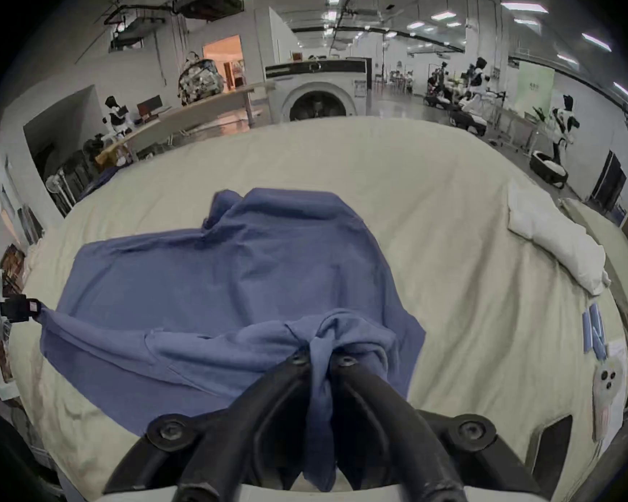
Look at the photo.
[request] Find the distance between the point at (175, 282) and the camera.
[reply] 22.8 cm
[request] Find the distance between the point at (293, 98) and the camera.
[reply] 101.7 cm
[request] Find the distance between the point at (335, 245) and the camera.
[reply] 22.9 cm
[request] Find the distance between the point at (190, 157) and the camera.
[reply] 55.6 cm
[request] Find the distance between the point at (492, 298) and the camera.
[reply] 16.8 cm
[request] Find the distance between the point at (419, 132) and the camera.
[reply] 52.4 cm
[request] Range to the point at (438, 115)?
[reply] 370.2 cm
